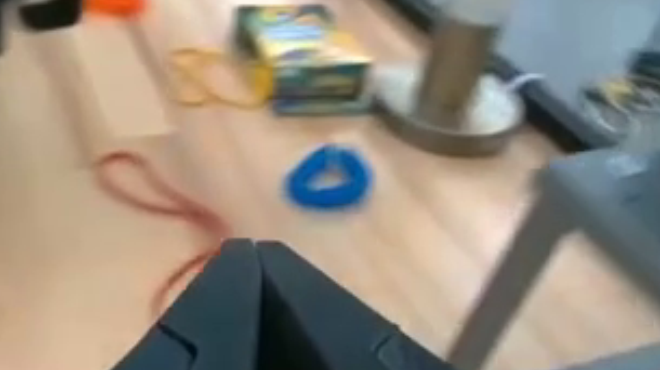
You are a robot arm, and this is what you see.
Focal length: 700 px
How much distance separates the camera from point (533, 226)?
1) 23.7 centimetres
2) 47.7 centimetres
1
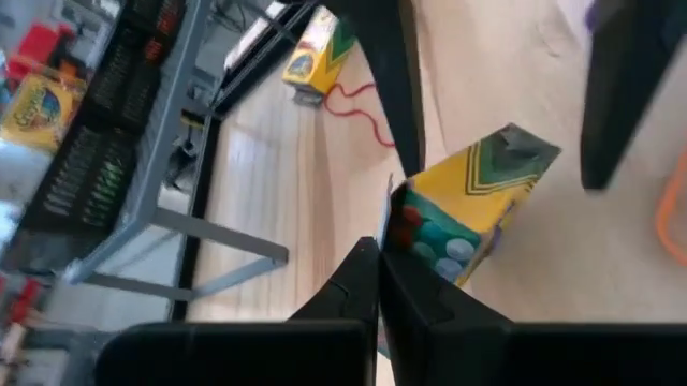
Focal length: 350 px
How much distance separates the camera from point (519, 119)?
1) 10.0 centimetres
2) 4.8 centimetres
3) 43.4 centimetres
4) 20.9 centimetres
4
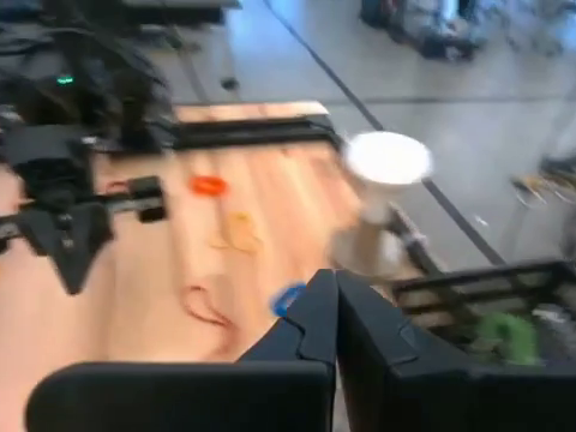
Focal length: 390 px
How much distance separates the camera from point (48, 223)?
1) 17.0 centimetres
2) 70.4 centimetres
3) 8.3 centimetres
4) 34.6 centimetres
4
